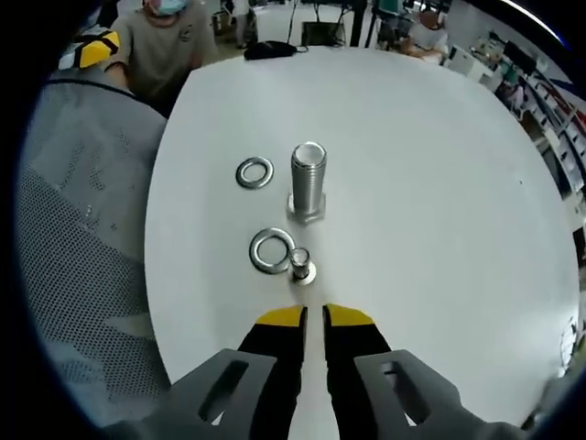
Prompt: The surface at (159, 144) — depth?
Options: 0.40 m | 0.22 m
Response: 0.22 m

Prompt: Distance from camera to the white round desk at pixel (412, 182): does it exceed 0.3 m?
Options: No | Yes
Response: No

Prompt: Depth estimate for the threaded stud at pixel (307, 180), please.
Options: 0.19 m | 0.11 m
Response: 0.11 m

